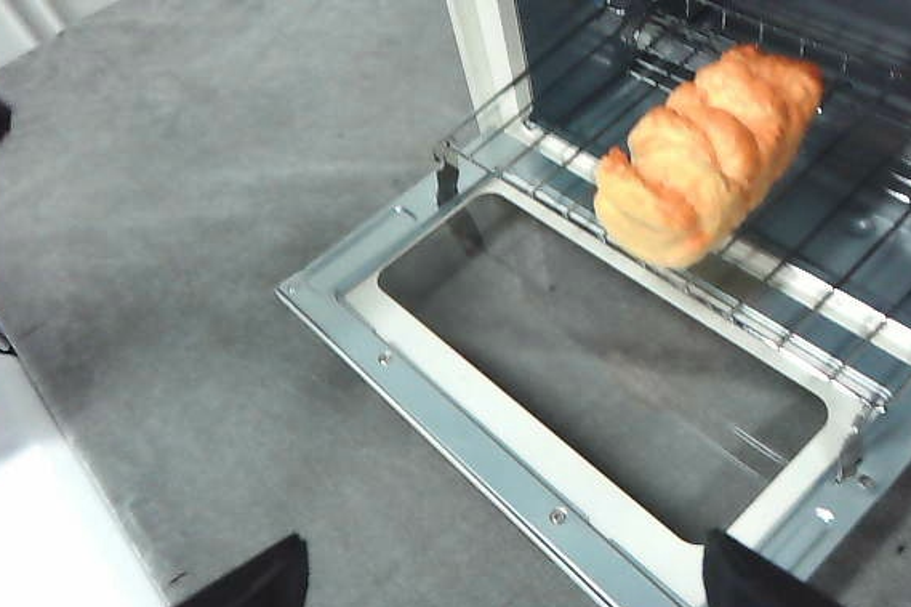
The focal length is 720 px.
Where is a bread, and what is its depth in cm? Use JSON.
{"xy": [710, 151], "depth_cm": 27.9}
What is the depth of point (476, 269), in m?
0.445
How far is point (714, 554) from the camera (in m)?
0.115
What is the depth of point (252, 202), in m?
0.514
